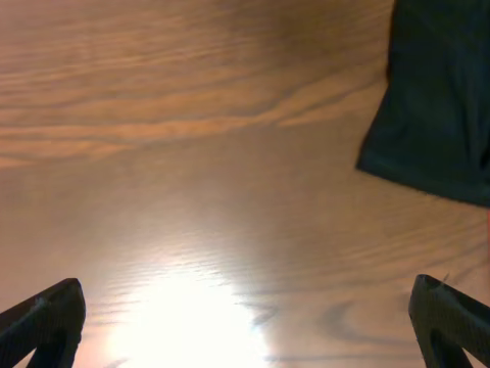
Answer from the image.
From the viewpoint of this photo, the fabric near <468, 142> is 31.5 cm away.
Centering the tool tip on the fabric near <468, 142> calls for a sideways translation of 21.3 cm right.
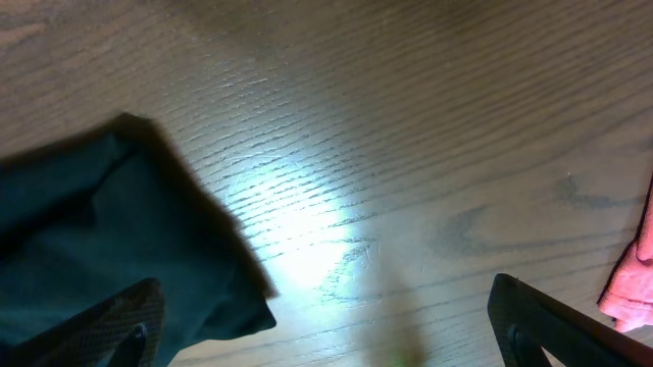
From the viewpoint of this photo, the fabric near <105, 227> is 19.9 cm away.
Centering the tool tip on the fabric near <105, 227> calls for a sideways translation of 13.3 cm left.
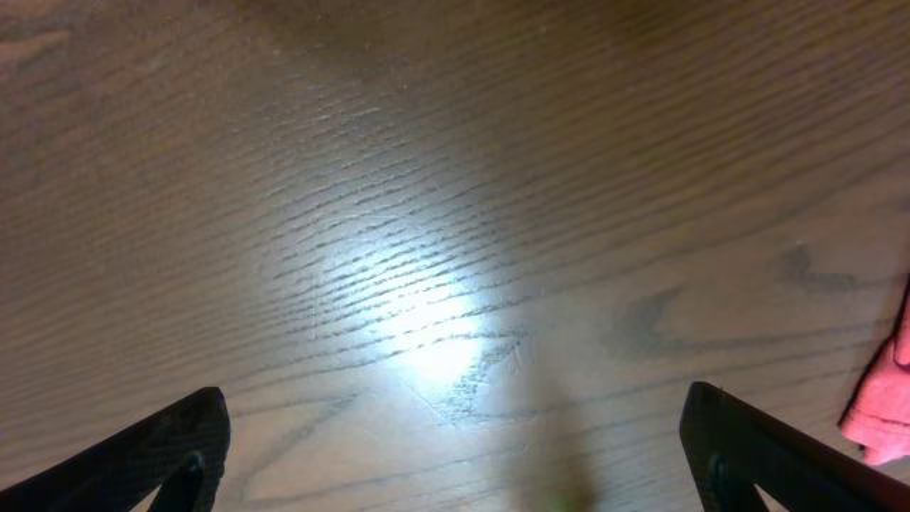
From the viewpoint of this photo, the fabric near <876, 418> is 24.0 cm away.
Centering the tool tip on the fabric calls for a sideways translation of 22.2 cm right.
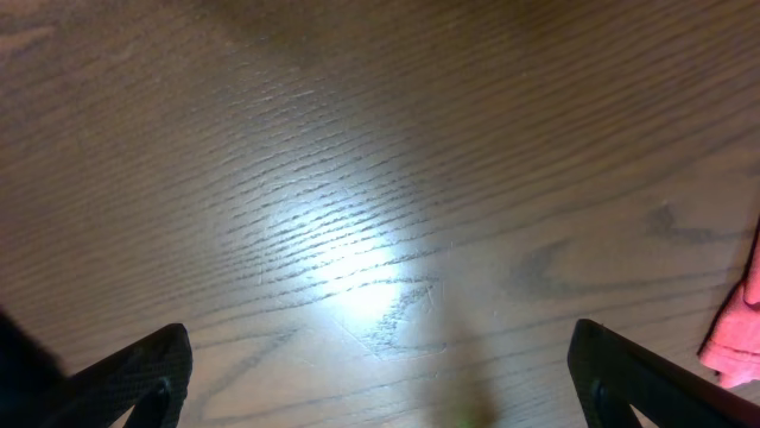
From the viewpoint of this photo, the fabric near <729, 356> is 24.3 cm away.
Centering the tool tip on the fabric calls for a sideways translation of 22.3 cm right.
